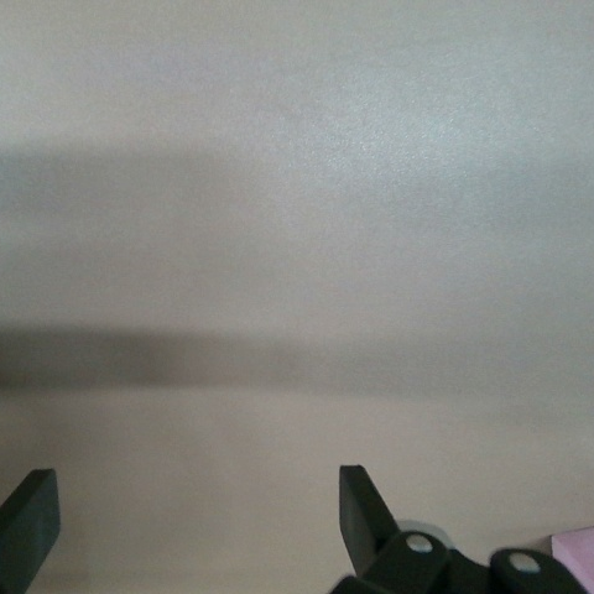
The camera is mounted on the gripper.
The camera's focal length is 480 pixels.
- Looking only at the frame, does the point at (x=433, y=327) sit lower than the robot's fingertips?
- no
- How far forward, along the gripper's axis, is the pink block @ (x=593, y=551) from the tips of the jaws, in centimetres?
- 10.8 centimetres
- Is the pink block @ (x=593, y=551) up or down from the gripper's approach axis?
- down
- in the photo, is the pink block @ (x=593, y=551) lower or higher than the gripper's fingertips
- lower
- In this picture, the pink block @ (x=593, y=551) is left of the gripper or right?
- right
